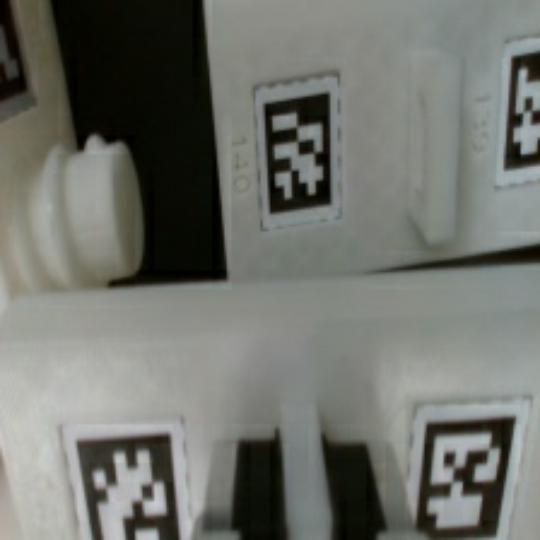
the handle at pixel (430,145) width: 1.5 centimeters
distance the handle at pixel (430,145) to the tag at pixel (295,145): 3.8 centimeters
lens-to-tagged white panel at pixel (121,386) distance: 7.5 centimeters
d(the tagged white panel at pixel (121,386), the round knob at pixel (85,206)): 3.1 centimeters
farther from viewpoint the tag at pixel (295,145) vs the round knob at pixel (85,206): the tag
